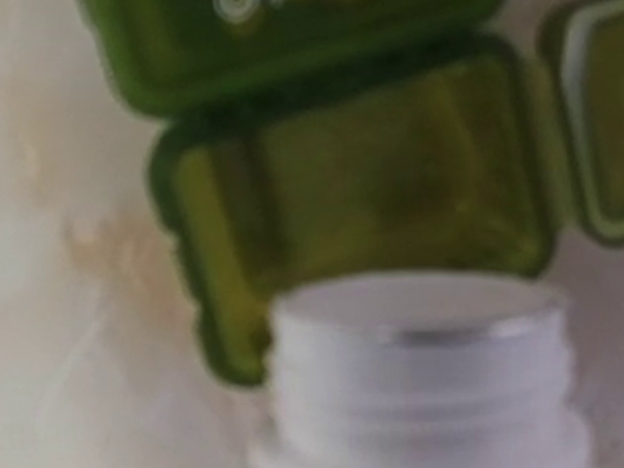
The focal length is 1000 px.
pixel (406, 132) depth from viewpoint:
10.0cm
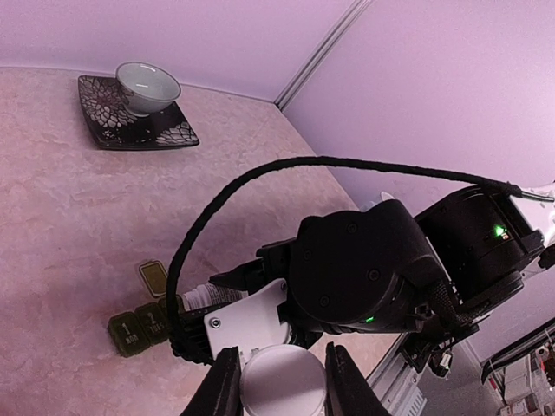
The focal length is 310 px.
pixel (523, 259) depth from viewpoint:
15.3cm
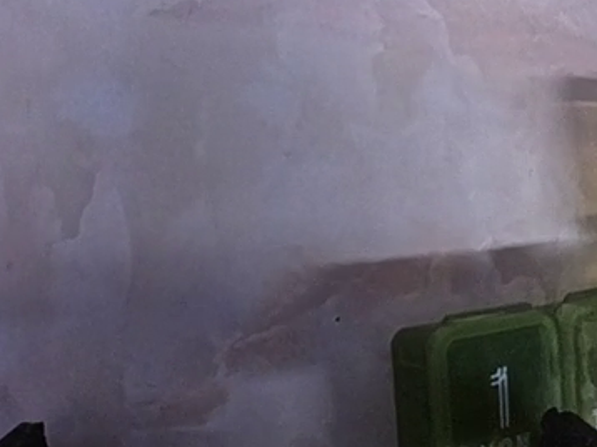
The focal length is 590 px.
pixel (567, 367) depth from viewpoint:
10.5cm
